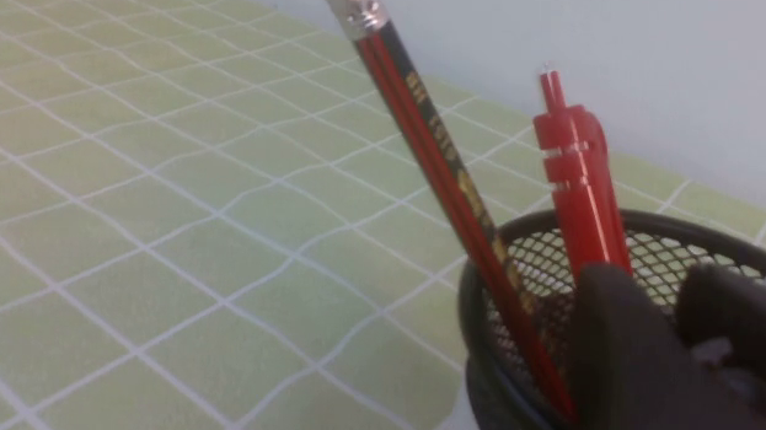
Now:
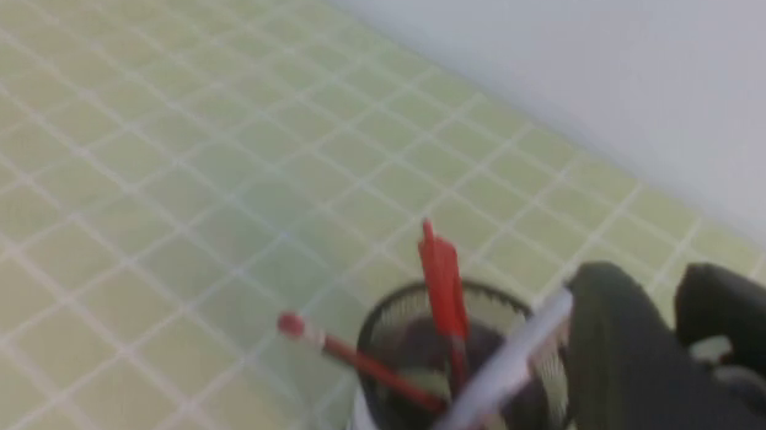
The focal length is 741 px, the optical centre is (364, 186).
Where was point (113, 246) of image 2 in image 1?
[40, 265]
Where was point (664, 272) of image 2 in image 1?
out of view
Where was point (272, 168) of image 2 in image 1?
[279, 184]
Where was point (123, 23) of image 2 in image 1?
[97, 46]
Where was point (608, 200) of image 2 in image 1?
[740, 231]
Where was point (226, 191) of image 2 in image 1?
[215, 205]
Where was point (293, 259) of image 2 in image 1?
[310, 287]
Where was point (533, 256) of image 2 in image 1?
hidden
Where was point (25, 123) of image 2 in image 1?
out of view
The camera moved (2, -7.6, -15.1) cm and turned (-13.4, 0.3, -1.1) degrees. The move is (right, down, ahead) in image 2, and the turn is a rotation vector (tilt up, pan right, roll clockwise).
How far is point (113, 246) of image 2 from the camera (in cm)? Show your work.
In image 1: (40, 265)
Lens distortion: small
Without the rotation = (40, 265) rotated by (13.4, -0.3, 1.1) degrees = (34, 85)
Shift in y = 85 - 246 = -161 px
Pixels from centre = 85 - 186 = -101 px
Depth = (focal length × move down - pixels from centre × move ahead) / shift = (741 × (-7.6) - (-101) × (-15.1)) / (-161) = (-5631.6 - 1525.1) / (-161) = -7156.7 / (-161) = 44.5 cm
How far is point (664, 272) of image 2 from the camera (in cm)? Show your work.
In image 1: out of view, so can't triangulate
Estimated depth ≈ 50.0 cm
